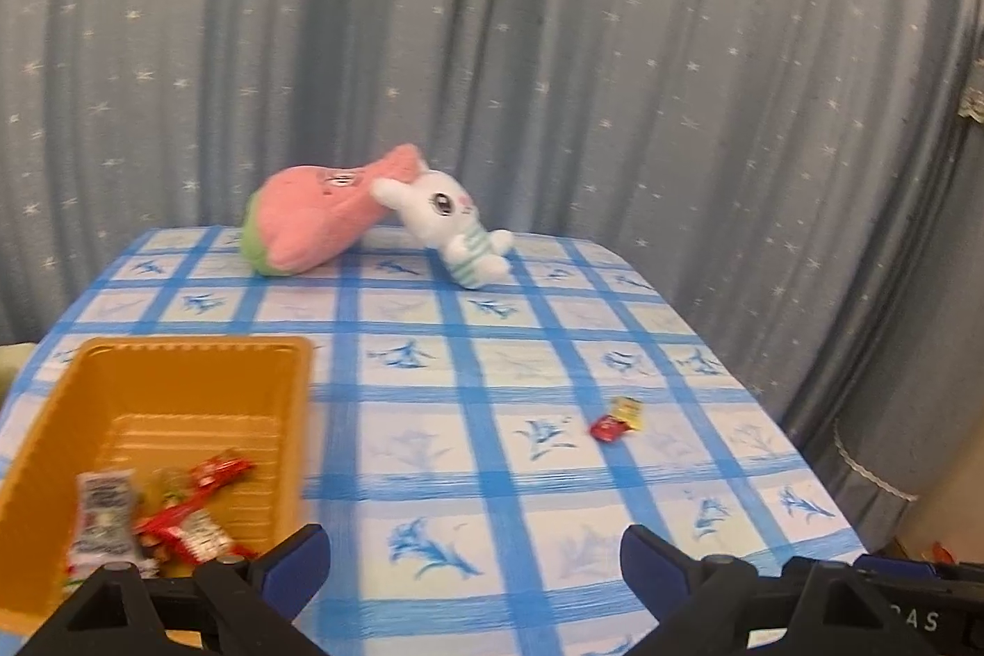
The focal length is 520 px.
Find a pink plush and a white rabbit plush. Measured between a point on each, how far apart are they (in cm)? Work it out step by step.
Pink plush: at (306, 215), depth ≈ 55.2 cm
White rabbit plush: at (433, 206), depth ≈ 56.9 cm
Offset in the image plane ≈ 14.8 cm
Depth offset = 56.9 − 55.2 = 1.7 cm
Straight-line distance = √(offset in the image plane² + depth offset²) = √(14.8² + 1.7²) = 14.9 cm
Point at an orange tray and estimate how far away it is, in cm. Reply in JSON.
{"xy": [148, 403], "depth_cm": 38.6}
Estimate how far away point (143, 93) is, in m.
0.592
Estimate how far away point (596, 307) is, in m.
0.671
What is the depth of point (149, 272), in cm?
59.1
